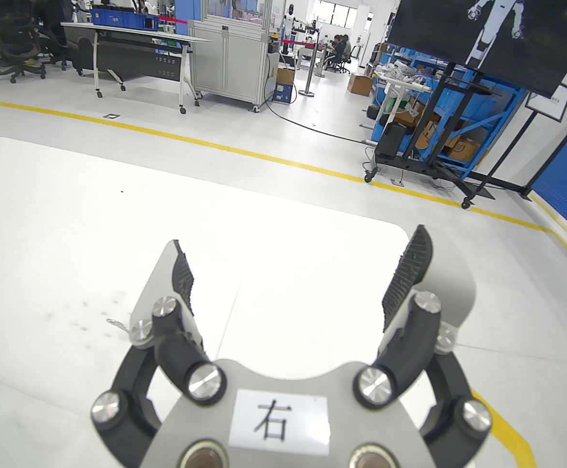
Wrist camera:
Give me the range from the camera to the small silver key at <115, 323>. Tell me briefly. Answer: Along the camera's viewing axis, the small silver key at <115, 323> is 27 centimetres out.
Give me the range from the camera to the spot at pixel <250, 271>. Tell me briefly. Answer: Along the camera's viewing axis, the spot at pixel <250, 271> is 36 centimetres out.
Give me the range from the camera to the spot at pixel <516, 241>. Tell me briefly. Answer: Along the camera's viewing axis, the spot at pixel <516, 241> is 183 centimetres out.
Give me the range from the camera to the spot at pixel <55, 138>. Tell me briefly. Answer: Along the camera's viewing axis, the spot at pixel <55, 138> is 187 centimetres out.
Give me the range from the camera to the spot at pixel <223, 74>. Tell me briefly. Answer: Along the camera's viewing axis, the spot at pixel <223, 74> is 290 centimetres out.
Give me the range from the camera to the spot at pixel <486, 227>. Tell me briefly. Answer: Along the camera's viewing axis, the spot at pixel <486, 227> is 190 centimetres out.
